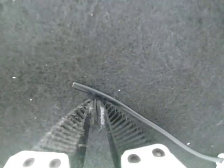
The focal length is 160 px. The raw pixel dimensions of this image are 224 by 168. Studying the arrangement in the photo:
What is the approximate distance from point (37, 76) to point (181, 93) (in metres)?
0.10

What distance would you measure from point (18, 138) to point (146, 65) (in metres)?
0.11

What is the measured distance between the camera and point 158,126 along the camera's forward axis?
0.415 ft

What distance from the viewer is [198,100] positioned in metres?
0.12

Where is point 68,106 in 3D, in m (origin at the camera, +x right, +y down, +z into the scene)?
(-0.031, 0.018, 0.117)

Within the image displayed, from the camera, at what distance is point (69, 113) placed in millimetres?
117

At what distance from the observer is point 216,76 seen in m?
0.12

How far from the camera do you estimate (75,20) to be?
9.9 cm

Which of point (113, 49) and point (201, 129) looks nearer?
point (113, 49)

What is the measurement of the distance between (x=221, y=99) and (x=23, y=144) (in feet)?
0.52

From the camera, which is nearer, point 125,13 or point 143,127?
point 125,13

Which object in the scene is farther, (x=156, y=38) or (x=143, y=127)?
(x=143, y=127)

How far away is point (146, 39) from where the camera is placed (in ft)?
0.34

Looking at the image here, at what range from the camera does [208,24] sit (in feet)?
0.34

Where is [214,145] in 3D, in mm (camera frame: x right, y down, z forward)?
(90, 55, 136)

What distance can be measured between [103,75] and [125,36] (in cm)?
3.0

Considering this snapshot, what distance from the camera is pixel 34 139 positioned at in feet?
0.41

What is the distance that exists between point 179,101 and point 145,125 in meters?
0.03

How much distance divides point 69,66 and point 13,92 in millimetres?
44

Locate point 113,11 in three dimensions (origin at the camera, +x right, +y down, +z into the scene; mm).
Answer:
(2, -43, 98)

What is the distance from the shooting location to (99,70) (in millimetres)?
110
